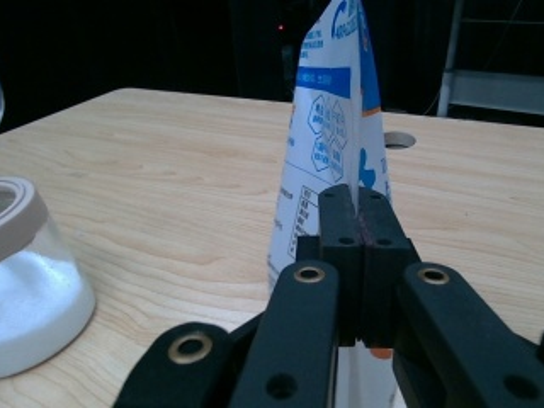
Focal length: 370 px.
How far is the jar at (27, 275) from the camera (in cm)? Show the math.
Real span ~ 10.8 cm
Edge pixels: (27, 181), (27, 368)
Span in pixels = 368 - 181 = 187 px
Depth = focal length * real span / span in pixels = 370 * 10.8 / 187 = 21.4 cm
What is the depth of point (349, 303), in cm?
8.2
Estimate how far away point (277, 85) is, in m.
1.554
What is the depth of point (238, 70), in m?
1.521
